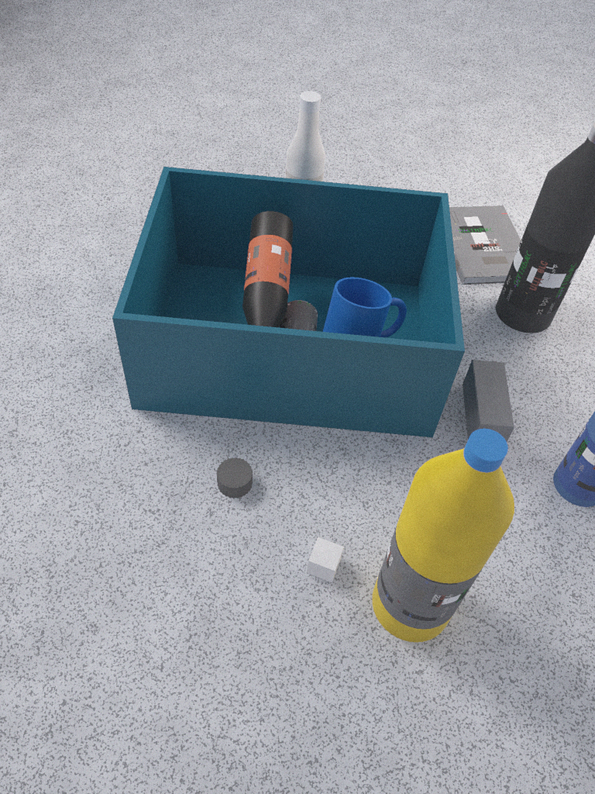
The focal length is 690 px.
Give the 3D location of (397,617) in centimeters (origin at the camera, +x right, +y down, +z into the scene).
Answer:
(10.3, 22.7, 70.7)

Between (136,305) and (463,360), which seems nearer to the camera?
(136,305)

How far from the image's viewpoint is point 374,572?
78.6 cm

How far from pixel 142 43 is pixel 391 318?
0.972 meters

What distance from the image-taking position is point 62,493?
826 mm

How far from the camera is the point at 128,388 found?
2.867 feet

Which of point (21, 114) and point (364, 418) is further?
point (21, 114)

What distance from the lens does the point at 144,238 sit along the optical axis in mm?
865

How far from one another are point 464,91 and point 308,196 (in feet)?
2.387

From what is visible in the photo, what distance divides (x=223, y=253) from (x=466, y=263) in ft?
1.278

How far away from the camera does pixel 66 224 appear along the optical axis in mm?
1136

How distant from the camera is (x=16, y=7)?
1.614 m

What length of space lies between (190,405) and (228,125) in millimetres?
713

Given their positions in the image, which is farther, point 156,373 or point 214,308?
point 214,308

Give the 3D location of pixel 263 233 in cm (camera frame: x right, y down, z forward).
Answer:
(-4.7, -22.2, 93.7)

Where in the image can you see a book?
[483,243]

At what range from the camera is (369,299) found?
87.3cm

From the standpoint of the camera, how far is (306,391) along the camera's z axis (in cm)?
85.4

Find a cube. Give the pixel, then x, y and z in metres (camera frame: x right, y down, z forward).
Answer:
[325,559], at (0.030, 0.179, 0.759)
